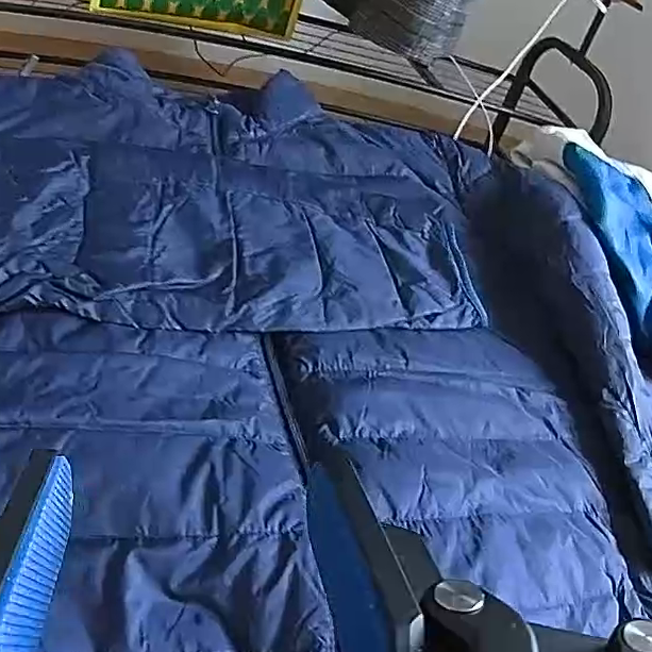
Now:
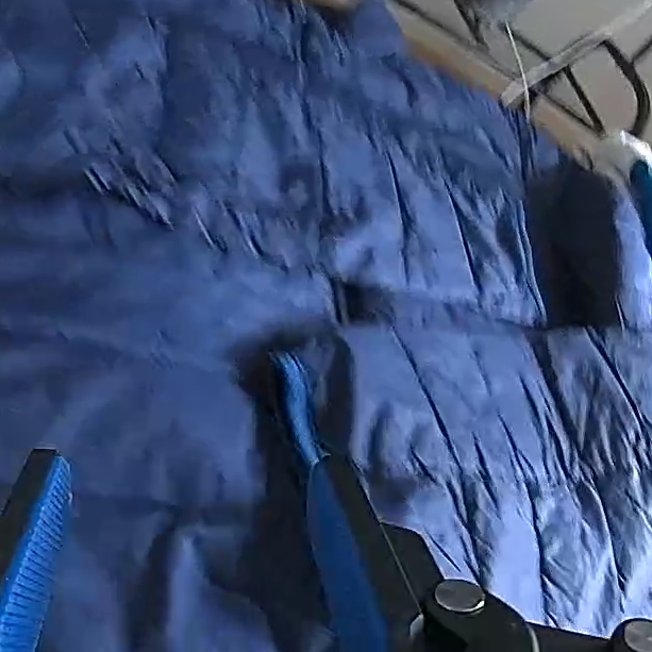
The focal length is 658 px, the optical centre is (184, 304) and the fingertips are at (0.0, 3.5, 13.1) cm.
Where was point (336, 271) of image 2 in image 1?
[256, 327]
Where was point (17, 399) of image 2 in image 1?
out of view
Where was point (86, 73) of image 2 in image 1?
[17, 211]
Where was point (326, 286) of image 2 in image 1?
[249, 341]
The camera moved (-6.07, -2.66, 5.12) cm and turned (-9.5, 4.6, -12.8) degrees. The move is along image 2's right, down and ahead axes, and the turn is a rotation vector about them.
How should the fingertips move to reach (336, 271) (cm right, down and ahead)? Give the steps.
In image 1: (256, 327)
Lens distortion: small
Corrected for the turn = (256, 327) rotated by (9.5, -4.6, 12.8) degrees = (209, 228)
Parallax in x = 209 - 336 = -127 px
Pixels from centre = 209 - 184 = 25 px
Depth = (focal length · move right - pixels from centre · move ahead) / parallax = (658 · (-6.07) - 25 · 5.12) / (-127) = (-3994.06 - 128) / (-127) = -4122.06 / (-127) = 32.5 cm
Right of the camera = (x - centre x) · depth / focal length = (336 - 184) · 32.5 / 658 = 7.5 cm
Down from the camera = (y - centre y) · depth / focal length = (271 - 304) · 32.5 / 658 = -1.6 cm
From the fingertips = (right, down, depth) - fingertips = (7.5, -1.6, 32.5) - (0.0, 3.5, 13.1) = (7.5, -5.1, 19.4) cm
Would closing now pinch that exact spot? no
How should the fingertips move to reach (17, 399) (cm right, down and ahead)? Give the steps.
In image 1: out of view, so can't triangulate
Estimated depth ≈ 21.7 cm
Right of the camera ≈ -5.7 cm
Down from the camera ≈ 3.2 cm
From the fingertips = (right, down, depth) - fingertips = (-5.7, 3.2, 21.7) - (0.0, 3.5, 13.1) = (-5.7, -0.3, 8.6) cm
Would closing now pinch that exact spot? no
